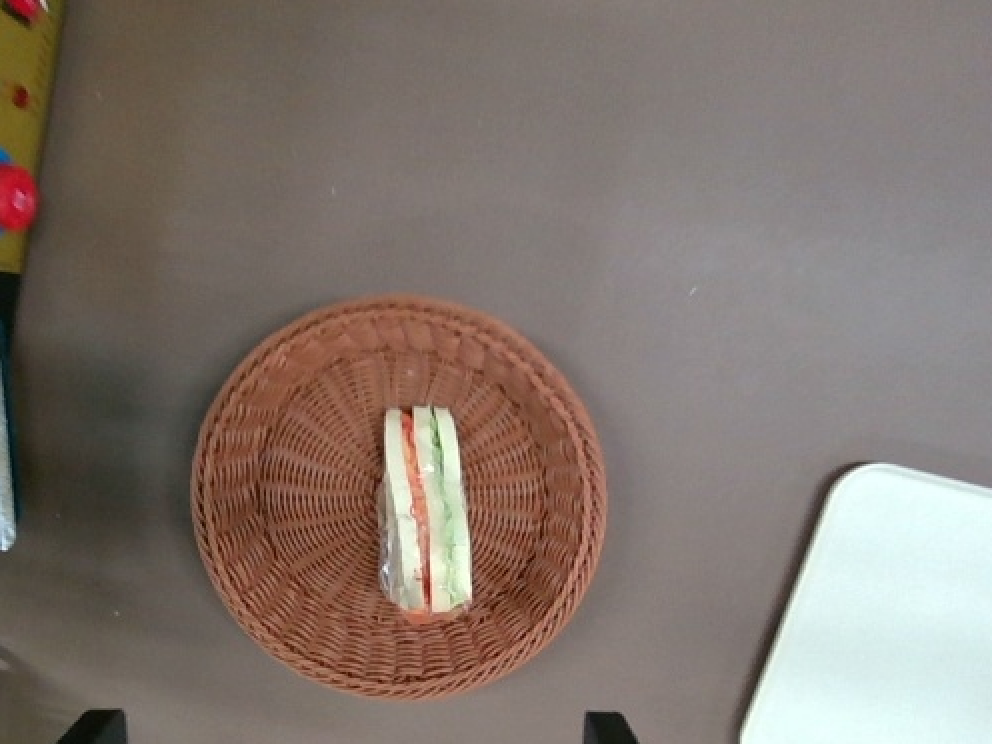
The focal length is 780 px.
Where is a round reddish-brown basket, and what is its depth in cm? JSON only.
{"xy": [287, 515], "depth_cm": 59.8}
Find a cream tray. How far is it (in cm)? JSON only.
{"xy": [935, 663], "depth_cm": 59.3}
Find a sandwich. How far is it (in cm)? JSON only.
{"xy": [423, 507], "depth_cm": 51.0}
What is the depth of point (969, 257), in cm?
53.4
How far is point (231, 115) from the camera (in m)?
0.549
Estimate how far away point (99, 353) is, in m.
0.593
